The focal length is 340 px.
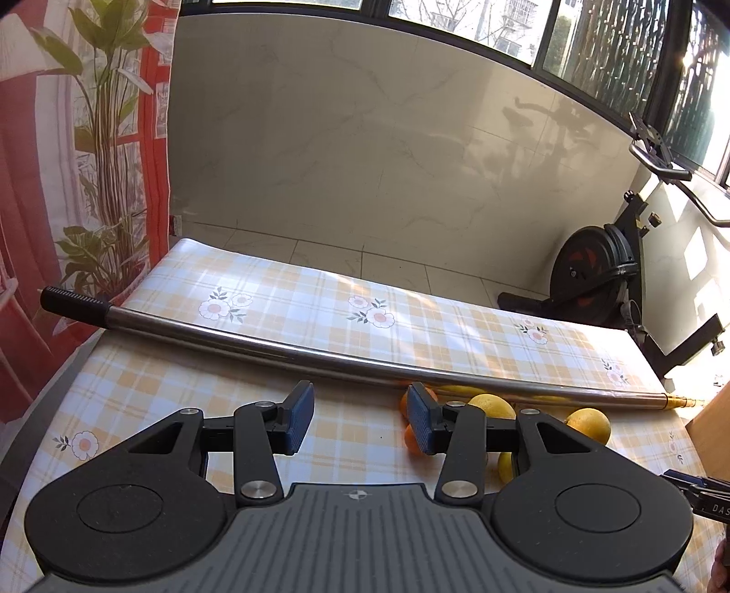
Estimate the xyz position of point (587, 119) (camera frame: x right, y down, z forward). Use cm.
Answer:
(100.2, -83.1, 107.2)

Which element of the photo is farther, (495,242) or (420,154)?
(495,242)

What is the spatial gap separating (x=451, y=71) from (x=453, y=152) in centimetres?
34.2

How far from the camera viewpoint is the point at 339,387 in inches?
13.82

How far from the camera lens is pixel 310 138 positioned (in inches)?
48.76

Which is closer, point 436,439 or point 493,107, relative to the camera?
point 436,439

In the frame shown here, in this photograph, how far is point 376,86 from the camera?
110.2cm

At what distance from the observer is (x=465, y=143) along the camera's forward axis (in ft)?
4.012

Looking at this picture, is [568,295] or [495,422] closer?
[495,422]

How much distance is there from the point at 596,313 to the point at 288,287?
1.202 metres

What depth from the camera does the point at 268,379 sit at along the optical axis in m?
0.338

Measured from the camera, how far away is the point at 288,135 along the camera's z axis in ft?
4.035

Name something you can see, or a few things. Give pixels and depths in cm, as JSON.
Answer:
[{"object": "exercise bike", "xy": [602, 274], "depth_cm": 105.9}, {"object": "checked table", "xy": [192, 383], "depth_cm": 30.9}]

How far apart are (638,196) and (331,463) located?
4.510ft

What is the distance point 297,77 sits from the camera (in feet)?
3.548

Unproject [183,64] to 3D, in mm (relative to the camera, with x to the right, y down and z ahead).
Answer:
(-732, -1017, 1002)

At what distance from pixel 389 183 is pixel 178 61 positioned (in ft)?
3.552

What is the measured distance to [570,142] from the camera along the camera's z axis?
1155 millimetres
